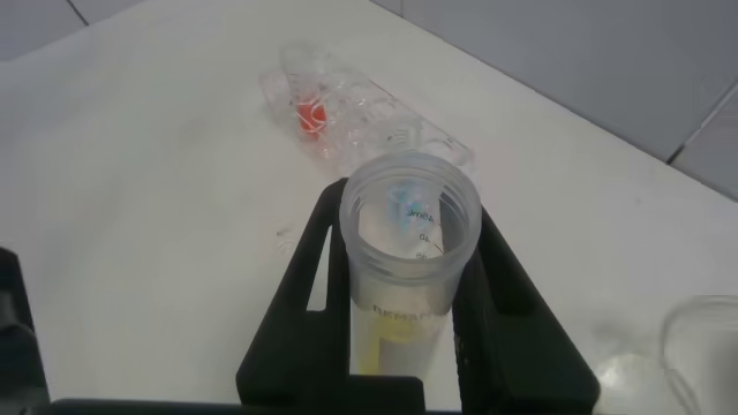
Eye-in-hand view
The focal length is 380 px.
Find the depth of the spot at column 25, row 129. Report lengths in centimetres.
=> 54.4cm
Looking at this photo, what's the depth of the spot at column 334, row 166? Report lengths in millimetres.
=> 419mm
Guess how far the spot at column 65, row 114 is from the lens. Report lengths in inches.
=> 21.8in
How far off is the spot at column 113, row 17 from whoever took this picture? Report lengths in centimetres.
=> 69.0cm
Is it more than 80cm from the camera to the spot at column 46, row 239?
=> Nope
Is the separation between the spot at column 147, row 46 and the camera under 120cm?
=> Yep
